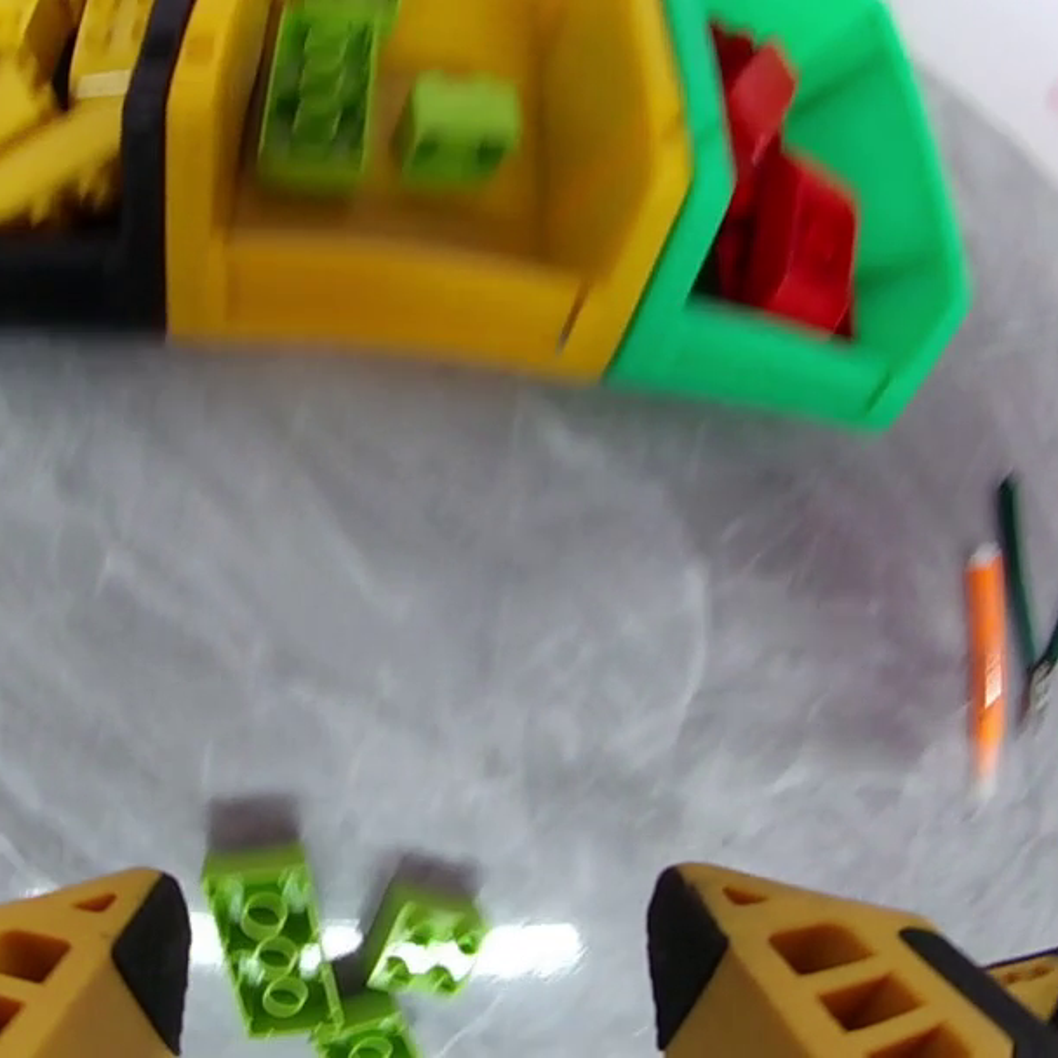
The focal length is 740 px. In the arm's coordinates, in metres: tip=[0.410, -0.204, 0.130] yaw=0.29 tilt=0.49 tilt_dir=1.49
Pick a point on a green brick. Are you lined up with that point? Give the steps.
Green brick: at (258, 890)
Going straight down, the gripper lands at: (346, 696)
Gap right in the image ~ -0.030 m
Gap up in the image ~ -0.054 m
Image right, in the arm's axes = (cos(yaw), sin(yaw)) = (cos(0.29), sin(0.29)) = (0.958, 0.286)
Image up, in the arm's axes = (-sin(yaw), cos(yaw)) = (-0.286, 0.958)
Move = gap right * image right + gap up * image up = -0.030 * (0.958, 0.286) + (-0.054) * (-0.286, 0.958) = (-0.013, -0.060) m
New position = tip + move = (0.410, -0.204) + (-0.013, -0.060) = (0.397, -0.264) m
Distance to move = sqrt((-0.013)**2 + (-0.060)**2) = 0.061 m
Lined up (within 0.02 m)? 0.061 >= 0.02, so no
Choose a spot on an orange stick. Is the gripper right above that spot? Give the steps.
Orange stick: at (987, 618)
Going straight down, the gripper lands at: (346, 696)
Gap right in the image ~ 0.300 m
Gap up in the image ~ 0.010 m
Image right, in the arm's axes = (cos(yaw), sin(yaw)) = (cos(0.29), sin(0.29)) = (0.958, 0.286)
Image up, in the arm's axes = (-sin(yaw), cos(yaw)) = (-0.286, 0.958)
Move = gap right * image right + gap up * image up = 0.300 * (0.958, 0.286) + 0.010 * (-0.286, 0.958) = (0.285, 0.095) m
New position = tip + move = (0.410, -0.204) + (0.285, 0.095) = (0.695, -0.109) m
Distance to move = sqrt(0.285**2 + 0.095**2) = 0.300 m
Lined up (within 0.02 m)? 0.300 >= 0.02, so no
